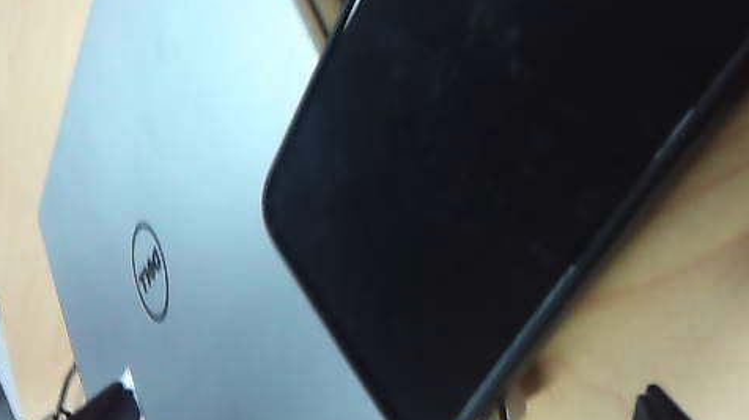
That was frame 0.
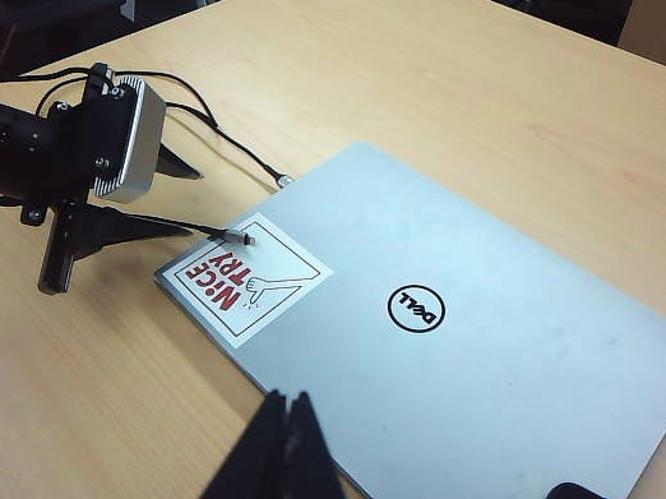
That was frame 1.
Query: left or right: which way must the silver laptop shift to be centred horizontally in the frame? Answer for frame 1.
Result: left
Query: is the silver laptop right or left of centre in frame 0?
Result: left
